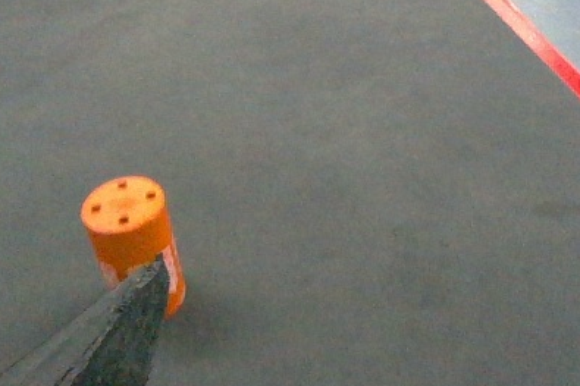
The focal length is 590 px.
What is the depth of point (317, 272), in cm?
39.3
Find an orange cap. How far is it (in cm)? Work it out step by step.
Pixel: (131, 234)
Endpoints: (91, 240), (166, 210)
Apparent size = √((166 − 91)² + (240 − 210)²) = 81 px
Physical size ≈ 4.1 cm
Distance = focal length × physical size ÷ apparent size = 590 × 4.1 ÷ 81 = 29.9 cm
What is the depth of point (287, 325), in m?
0.358
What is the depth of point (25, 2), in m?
0.830
